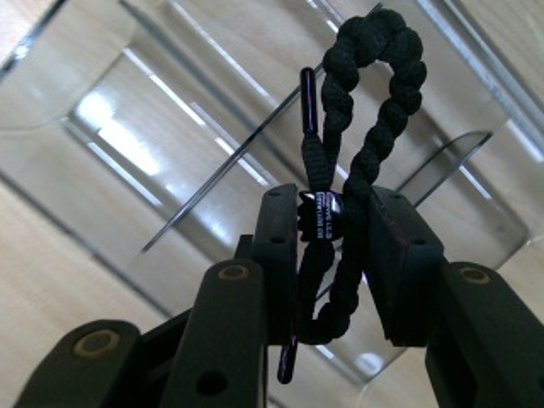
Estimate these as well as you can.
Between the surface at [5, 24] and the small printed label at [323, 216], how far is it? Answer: 145mm.
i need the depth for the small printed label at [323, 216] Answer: 95mm.
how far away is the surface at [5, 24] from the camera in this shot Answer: 148mm.
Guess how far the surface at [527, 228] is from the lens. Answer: 153mm.
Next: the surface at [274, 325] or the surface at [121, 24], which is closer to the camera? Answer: The surface at [274, 325].
